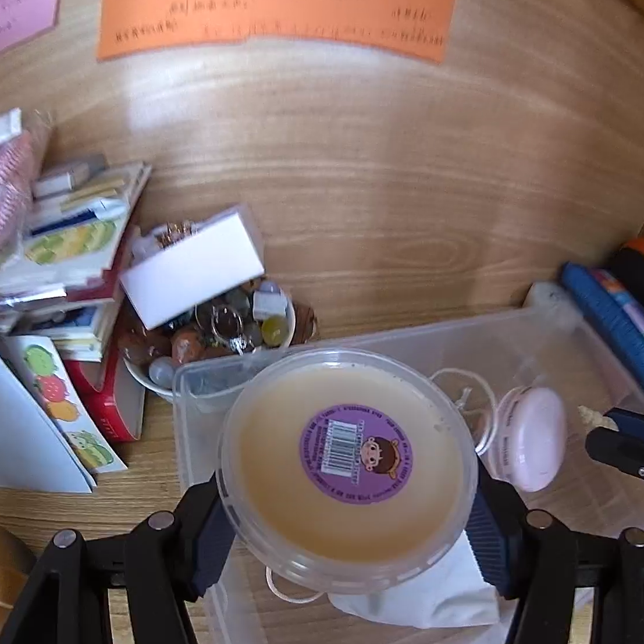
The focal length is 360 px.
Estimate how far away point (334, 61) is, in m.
0.154
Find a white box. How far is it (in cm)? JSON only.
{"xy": [223, 255], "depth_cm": 15.8}
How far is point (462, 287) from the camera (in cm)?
31.4
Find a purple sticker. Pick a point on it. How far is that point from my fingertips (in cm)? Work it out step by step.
Where the fingertips would meet: at (350, 451), depth ≈ 13.1 cm
Purple sticker: at (356, 455), depth ≈ 8.5 cm
Ahead = object depth - fingertip depth = 8.5 - 13.1 = -4.6 cm
Right of the fingertips ≈ 0.1 cm
Down from the fingertips ≈ -1.1 cm
Straight-line distance = sqrt(ahead^2 + right^2 + down^2) = sqrt((-4.6)^2 + 0.1^2 + (-1.1)^2) = 4.7 cm
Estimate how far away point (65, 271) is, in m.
0.100
